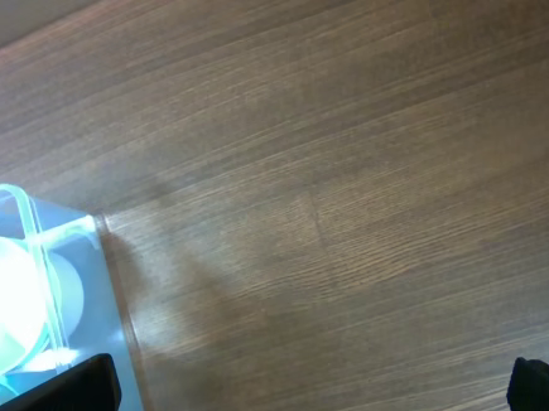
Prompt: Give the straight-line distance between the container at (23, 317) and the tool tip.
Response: ~0.417m

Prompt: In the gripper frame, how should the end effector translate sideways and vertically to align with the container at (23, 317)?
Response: 0.292m to the left, 0.171m down

